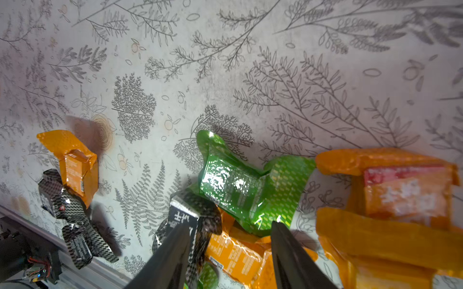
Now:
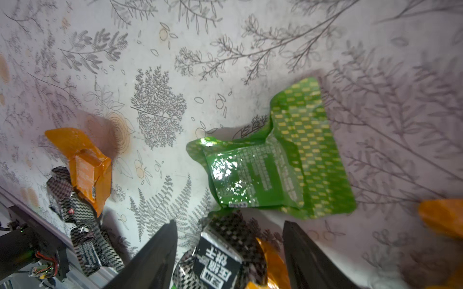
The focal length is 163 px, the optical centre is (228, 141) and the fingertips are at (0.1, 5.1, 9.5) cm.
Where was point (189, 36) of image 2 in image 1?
[154, 48]
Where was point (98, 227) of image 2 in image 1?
[88, 220]
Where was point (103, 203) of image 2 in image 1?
[91, 197]
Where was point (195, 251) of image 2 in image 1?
[168, 219]
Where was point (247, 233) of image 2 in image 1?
[206, 199]
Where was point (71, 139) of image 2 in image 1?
[61, 140]
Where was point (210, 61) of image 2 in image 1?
[170, 66]
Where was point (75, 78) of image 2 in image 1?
[63, 88]
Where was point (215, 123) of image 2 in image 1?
[179, 114]
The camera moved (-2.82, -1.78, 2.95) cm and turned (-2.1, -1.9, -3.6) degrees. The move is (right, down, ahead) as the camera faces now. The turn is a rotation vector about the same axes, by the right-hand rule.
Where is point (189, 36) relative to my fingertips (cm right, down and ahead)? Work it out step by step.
In image 1: (154, 48)
Lens distortion: small
Corrected for the turn = (154, 48) rotated by (2.1, 1.9, 3.6) degrees = (165, 37)
Parallax in x = 165 − 189 = -24 px
Pixels from centre = 165 − 228 = -63 px
Depth = (focal length × move right − pixels from centre × move ahead) ÷ parallax = (163 × (-2.82) − (-63) × 2.95) ÷ (-24) = (-459.66 − (-185.85)) ÷ (-24) = -273.81 ÷ (-24) = 11.4 cm
Right of the camera ≈ -2.7 cm
Down from the camera ≈ -6.9 cm
From the fingertips = (right, down, depth) − fingertips = (-2.7, -6.9, 11.4) − (0.1, 5.1, 9.5) = (-2.8, -12.0, 1.9) cm
Between the fingers? no
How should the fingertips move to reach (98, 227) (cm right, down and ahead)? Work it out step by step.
In image 1: (88, 220)
Lens distortion: small
Corrected for the turn = (88, 220) rotated by (2.1, 1.9, 3.6) degrees = (95, 202)
Parallax in y = 202 − 227 = -25 px
Pixels from centre = 202 − 141 = 61 px
Depth = (focal length × move down − pixels from centre × move ahead) ÷ parallax = (163 × (-1.78) − 61 × 2.95) ÷ (-25) = (-290.14 − 179.95) ÷ (-25) = -470.09 ÷ (-25) = 18.8 cm
Right of the camera ≈ -14.9 cm
Down from the camera ≈ 9.3 cm
From the fingertips = (right, down, depth) − fingertips = (-14.9, 9.3, 18.8) − (0.1, 5.1, 9.5) = (-15.0, 4.2, 9.3) cm
Between the fingers? no
